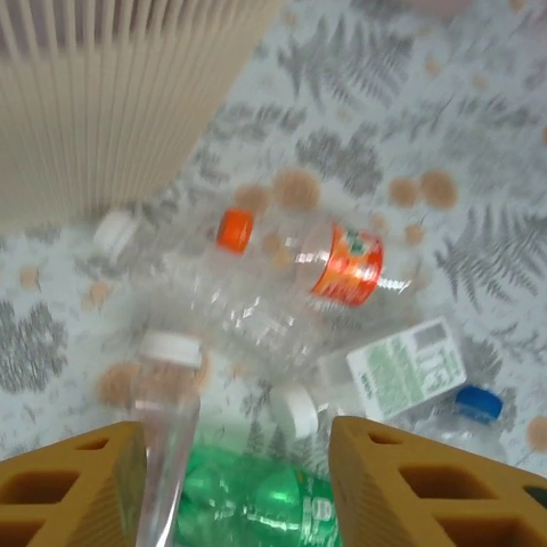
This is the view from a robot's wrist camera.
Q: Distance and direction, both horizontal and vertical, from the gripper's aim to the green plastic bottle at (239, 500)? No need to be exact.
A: 4 mm right, 169 mm down
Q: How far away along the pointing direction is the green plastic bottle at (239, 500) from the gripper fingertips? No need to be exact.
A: 116 mm
